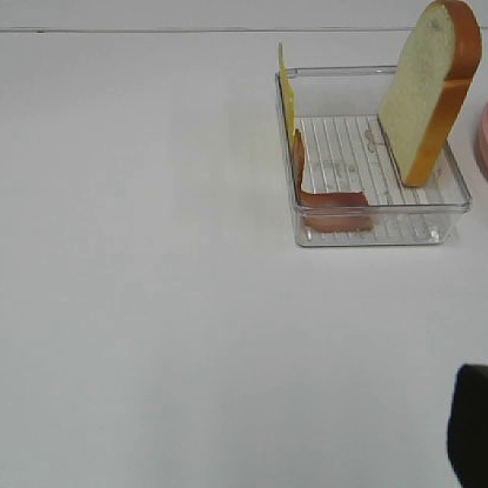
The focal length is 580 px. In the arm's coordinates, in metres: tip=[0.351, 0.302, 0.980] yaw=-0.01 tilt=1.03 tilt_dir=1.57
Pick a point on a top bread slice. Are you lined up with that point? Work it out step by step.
Top bread slice: pixel (439, 59)
Where the gripper would land if lowered vertically: below the image
Error right in the image: about 0.175 m
Error up in the image: about 0.351 m
Image right, in the arm's axes = (cos(yaw), sin(yaw)) = (cos(-0.01), sin(-0.01)) = (1.000, -0.010)
Image up, in the arm's axes = (-sin(yaw), cos(yaw)) = (0.010, 1.000)
Move = error right * image right + error up * image up = 0.175 * (1.000, -0.010) + 0.351 * (0.010, 1.000) = (0.179, 0.349) m
Goal = tip + move = (0.351, 0.302) + (0.179, 0.349) = (0.530, 0.651) m
Distance to move = sqrt(0.179^2 + 0.349^2) = 0.392 m
Lined up (within 0.02 m)? 0.392 >= 0.02, so no
